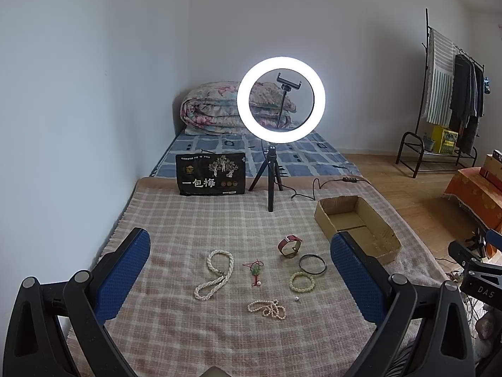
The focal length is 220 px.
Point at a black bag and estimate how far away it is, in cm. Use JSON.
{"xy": [201, 173], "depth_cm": 73.5}
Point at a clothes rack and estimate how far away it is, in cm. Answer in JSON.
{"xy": [417, 147], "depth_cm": 163.5}
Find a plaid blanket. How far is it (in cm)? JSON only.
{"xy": [171, 336], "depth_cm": 31.4}
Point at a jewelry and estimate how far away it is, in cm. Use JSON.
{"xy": [220, 280], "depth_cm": 44.5}
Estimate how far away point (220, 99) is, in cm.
129.2
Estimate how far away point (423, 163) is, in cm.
187.7
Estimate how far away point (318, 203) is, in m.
0.613
